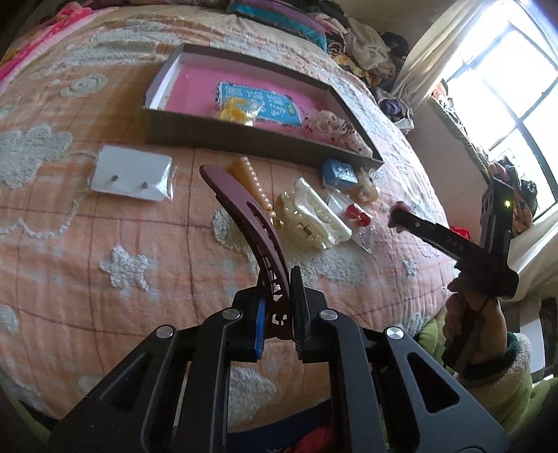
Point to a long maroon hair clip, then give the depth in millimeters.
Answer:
(241, 209), 81 millimeters

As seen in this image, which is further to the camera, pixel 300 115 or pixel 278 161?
pixel 300 115

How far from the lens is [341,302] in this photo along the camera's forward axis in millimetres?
185

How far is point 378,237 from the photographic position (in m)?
0.255

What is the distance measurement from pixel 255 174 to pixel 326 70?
66.2 cm

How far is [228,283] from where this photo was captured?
148 millimetres

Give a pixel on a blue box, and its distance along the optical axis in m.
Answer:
[340,173], 0.234 m

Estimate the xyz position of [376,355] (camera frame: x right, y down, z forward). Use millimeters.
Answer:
(36, 49, 62)

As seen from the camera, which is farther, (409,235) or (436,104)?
(436,104)

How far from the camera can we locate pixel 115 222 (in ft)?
0.403

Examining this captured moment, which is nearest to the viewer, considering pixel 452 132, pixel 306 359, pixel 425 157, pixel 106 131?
pixel 306 359

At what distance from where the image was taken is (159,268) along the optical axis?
0.128 metres

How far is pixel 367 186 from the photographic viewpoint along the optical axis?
259mm

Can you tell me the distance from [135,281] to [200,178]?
0.099 m

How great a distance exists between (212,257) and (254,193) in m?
0.063

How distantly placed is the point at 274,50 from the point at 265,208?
1.959 feet

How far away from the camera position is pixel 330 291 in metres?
0.186

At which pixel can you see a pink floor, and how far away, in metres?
(195, 77), 0.249 metres

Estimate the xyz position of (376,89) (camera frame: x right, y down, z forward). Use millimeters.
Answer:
(778, -1058, 1348)

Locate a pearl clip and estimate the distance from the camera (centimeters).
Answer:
[255,181], 18.0 centimeters

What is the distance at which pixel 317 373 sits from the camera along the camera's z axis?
150mm
